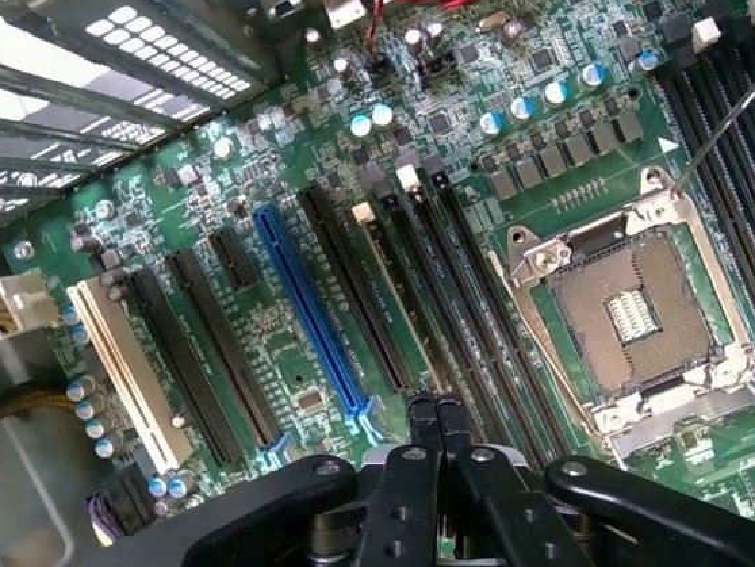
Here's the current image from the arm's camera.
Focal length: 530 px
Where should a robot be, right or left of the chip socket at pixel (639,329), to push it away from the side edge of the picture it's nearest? Right.
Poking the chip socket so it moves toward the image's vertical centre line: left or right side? Right.
